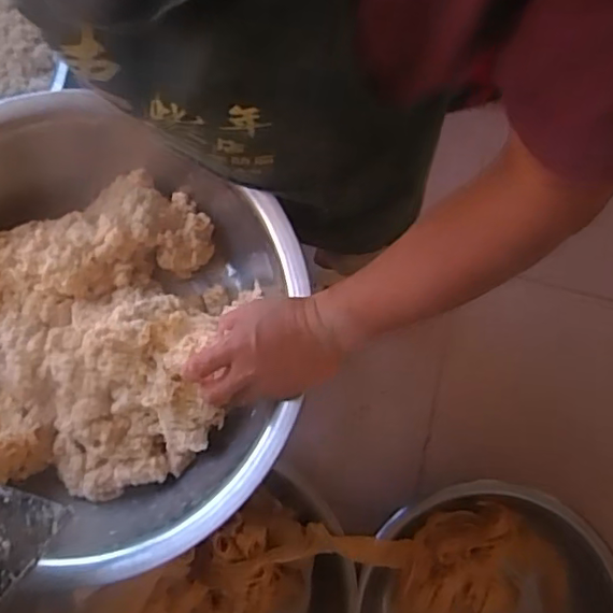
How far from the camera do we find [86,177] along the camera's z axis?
33.17 inches

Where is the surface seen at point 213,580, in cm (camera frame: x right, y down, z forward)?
(-17.8, 53.1, 122.6)

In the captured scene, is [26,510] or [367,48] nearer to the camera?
[367,48]

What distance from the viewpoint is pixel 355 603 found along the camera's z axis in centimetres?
116.7

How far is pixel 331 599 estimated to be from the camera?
121.6cm

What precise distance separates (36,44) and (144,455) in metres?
0.63

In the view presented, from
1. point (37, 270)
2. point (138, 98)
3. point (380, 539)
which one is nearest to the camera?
point (138, 98)

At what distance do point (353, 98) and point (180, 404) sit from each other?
1.312ft

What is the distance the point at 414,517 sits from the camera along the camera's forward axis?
1350mm

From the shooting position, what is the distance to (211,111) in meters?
0.40

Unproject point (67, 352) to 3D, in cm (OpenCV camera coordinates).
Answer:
(-24.5, 4.7, 65.7)

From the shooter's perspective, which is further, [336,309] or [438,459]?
[438,459]

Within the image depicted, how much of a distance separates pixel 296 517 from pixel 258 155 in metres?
0.93

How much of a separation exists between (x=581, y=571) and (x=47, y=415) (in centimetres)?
106.6

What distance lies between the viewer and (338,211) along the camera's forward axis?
2.050 feet

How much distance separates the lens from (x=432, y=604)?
1.29 metres

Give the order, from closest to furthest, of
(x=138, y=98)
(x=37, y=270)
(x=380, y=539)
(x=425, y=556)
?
(x=138, y=98) → (x=37, y=270) → (x=380, y=539) → (x=425, y=556)

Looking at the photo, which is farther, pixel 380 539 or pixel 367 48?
pixel 380 539

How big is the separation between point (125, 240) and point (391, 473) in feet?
2.99

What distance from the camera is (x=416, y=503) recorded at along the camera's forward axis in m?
1.35

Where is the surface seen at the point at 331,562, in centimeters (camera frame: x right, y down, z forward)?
(5.2, 50.8, 124.2)

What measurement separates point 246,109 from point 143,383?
360 millimetres

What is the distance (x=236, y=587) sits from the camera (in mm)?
1215
